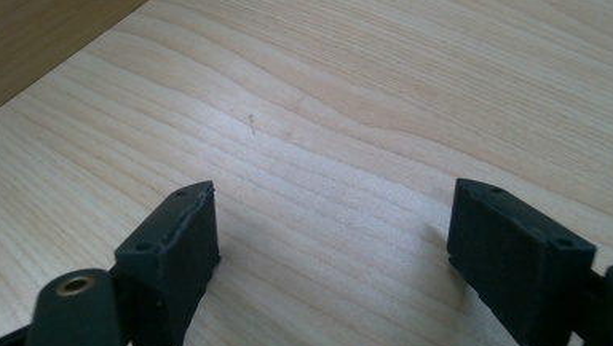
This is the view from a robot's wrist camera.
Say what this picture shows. It shows the two dark jaws of my gripper, held open over a bare, pale wood-grain surface.
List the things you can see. Two dark gripper jaws, a pale wood-grain surface, a browner wooden area in the corner
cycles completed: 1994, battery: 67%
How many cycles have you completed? I have completed 1994 cycles.
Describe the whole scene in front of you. A pale surface with flowing wood grain fills most of the view, with nothing lying between my open gripper jaws. The dark jaws come in from the lower left and lower right. A browner wooden area cuts across the top left corner.
Give me the depth of the bare wooden table located at (348, 106). Use m. Tell me briefly. I'd estimate 0.13 m.
